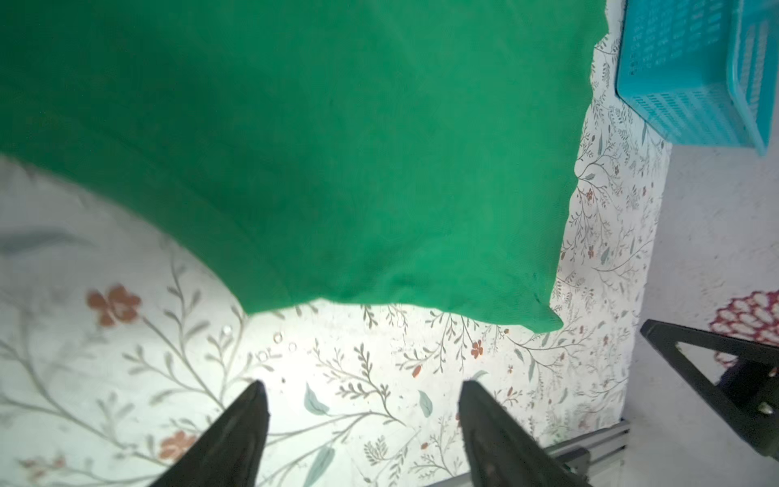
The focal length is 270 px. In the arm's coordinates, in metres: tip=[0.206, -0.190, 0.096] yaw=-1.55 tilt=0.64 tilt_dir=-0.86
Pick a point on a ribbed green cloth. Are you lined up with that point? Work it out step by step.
Ribbed green cloth: pixel (347, 146)
Spot straight below the gripper: (292, 317)
Offset right in the picture ≈ 0.034 m
Offset up in the picture ≈ 0.101 m
Picture right, in the arm's axes = (cos(yaw), sin(yaw)) = (cos(-1.55), sin(-1.55)) = (0.021, -1.000)
Picture up, in the arm's axes = (-sin(yaw), cos(yaw)) = (1.000, 0.021)
Move = offset right · picture right + offset up · picture up = 0.034 · (0.021, -1.000) + 0.101 · (1.000, 0.021) = (0.102, -0.032) m
Target = tip + move = (0.206, -0.190) + (0.102, -0.032) = (0.308, -0.222) m
Distance to move = √(0.102² + (-0.032)²) = 0.107 m
Lined up (within 0.02 m)? 0.107 ≥ 0.02, so no
